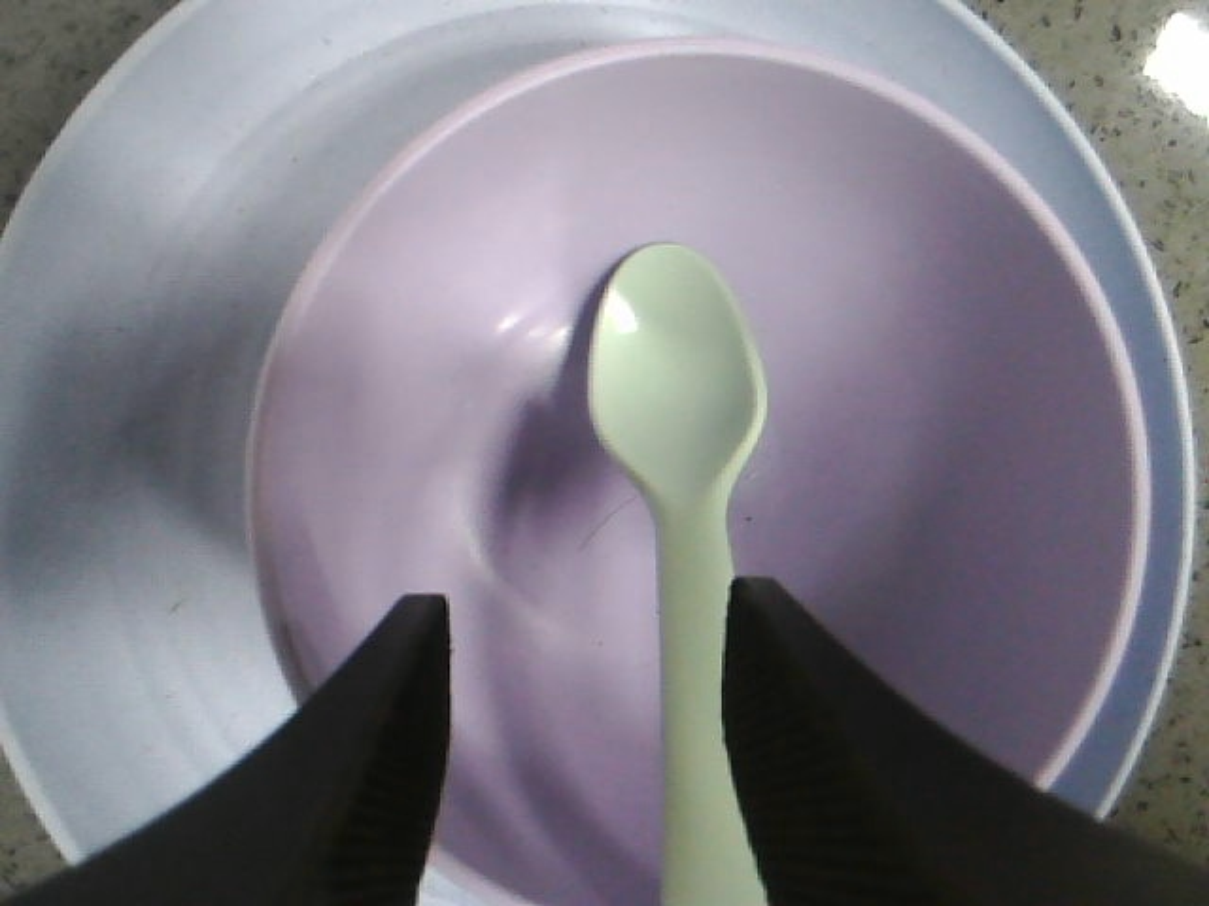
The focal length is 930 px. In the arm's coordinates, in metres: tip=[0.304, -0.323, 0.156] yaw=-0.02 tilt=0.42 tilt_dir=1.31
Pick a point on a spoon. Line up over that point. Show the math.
Spoon: pixel (677, 395)
Going straight down, the gripper lands at: (546, 578)
Offset right in the image ≈ 0.024 m
Offset up in the image ≈ 0.035 m
Image right, in the arm's axes = (cos(yaw), sin(yaw)) = (cos(-0.02), sin(-0.02)) = (1.000, -0.020)
Image up, in the arm's axes = (-sin(yaw), cos(yaw)) = (0.020, 1.000)
Move = offset right × image right + offset up × image up = 0.024 × (1.000, -0.020) + 0.035 × (0.020, 1.000) = (0.025, 0.035) m
New position = tip + move = (0.304, -0.323) + (0.025, 0.035) = (0.329, -0.288) m
Distance to move = √(0.025² + 0.035²) = 0.043 m
Lined up already (within 0.02 m)? 0.043 ≥ 0.02, so no
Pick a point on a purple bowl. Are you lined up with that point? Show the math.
Purple bowl: pixel (947, 489)
Going straight down, the gripper lands at: (546, 578)
Offset right in the image ≈ 0.073 m
Offset up in the image ≈ 0.018 m
Image right, in the arm's axes = (cos(yaw), sin(yaw)) = (cos(-0.02), sin(-0.02)) = (1.000, -0.020)
Image up, in the arm's axes = (-sin(yaw), cos(yaw)) = (0.020, 1.000)
Move = offset right × image right + offset up × image up = 0.073 × (1.000, -0.020) + 0.018 × (0.020, 1.000) = (0.073, 0.017) m
New position = tip + move = (0.304, -0.323) + (0.073, 0.017) = (0.377, -0.306) m
Distance to move = √(0.073² + 0.017²) = 0.075 m
Lined up (within 0.02 m)? 0.075 ≥ 0.02, so no
